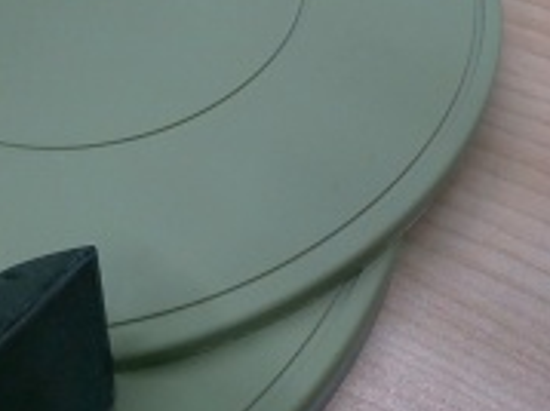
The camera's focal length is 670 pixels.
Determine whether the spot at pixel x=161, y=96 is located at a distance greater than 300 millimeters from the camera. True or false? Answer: false
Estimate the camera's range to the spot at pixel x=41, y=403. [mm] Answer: 73 millimeters
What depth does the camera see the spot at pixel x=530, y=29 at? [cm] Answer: 14.3 centimeters
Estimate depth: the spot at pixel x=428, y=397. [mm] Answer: 104 millimeters
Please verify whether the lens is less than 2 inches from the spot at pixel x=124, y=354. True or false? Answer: false
